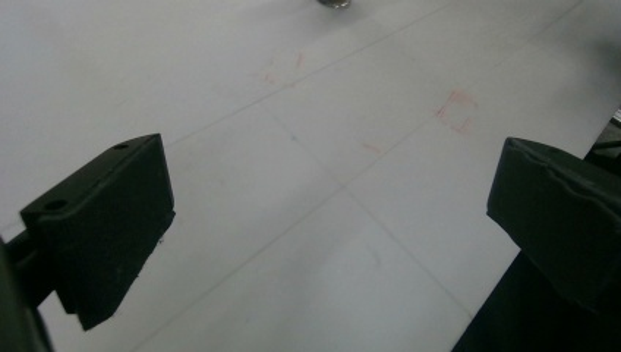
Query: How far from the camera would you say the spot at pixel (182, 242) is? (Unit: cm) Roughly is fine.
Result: 18 cm.
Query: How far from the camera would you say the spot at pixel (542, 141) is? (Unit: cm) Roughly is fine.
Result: 27 cm.
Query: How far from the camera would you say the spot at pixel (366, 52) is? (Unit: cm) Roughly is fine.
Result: 29 cm.
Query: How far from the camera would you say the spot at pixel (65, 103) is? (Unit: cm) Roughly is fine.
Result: 21 cm.
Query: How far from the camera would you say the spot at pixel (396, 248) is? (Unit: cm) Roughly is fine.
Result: 20 cm.
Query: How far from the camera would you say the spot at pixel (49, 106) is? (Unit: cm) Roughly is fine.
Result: 21 cm.
